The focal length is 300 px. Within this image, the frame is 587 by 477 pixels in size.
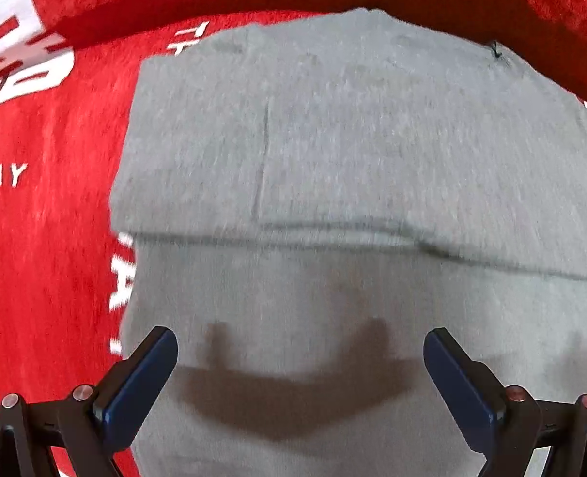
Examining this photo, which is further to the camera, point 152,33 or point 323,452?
point 152,33

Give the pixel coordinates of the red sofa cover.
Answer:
[31,228]

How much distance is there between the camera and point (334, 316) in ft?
0.523

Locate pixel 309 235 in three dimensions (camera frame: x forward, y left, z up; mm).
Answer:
(169, -9, 2)

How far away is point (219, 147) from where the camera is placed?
18.6 cm

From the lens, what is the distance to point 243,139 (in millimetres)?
186

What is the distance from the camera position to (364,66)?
0.659ft

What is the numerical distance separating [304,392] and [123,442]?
108 mm

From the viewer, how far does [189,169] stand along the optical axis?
18.2cm

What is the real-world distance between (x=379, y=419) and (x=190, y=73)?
0.282m

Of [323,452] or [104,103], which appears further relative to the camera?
[104,103]

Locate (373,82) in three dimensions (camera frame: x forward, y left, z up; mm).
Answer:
(196, -59, 117)

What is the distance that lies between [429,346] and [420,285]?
0.210 ft

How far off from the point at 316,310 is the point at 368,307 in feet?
0.095

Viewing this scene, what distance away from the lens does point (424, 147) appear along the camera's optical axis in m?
0.179

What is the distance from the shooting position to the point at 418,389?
146 mm

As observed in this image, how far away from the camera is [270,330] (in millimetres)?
160
